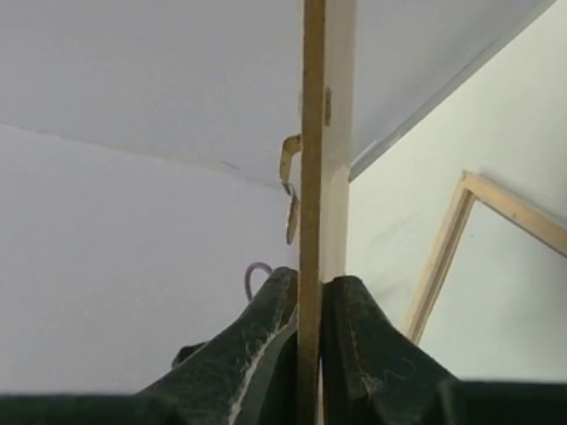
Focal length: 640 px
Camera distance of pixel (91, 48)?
31.8 in.

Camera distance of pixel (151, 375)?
37.4 in.

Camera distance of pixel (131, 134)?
39.2 in.

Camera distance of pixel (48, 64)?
33.3 in.

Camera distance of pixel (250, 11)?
28.3 in.

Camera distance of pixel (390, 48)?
29.6 in.

